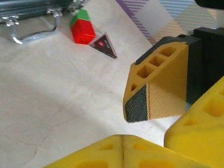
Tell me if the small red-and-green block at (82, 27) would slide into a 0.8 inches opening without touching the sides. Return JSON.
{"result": false}

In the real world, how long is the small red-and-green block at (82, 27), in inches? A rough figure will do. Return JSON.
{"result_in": 3}

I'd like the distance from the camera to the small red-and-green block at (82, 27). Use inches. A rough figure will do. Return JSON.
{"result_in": 17}

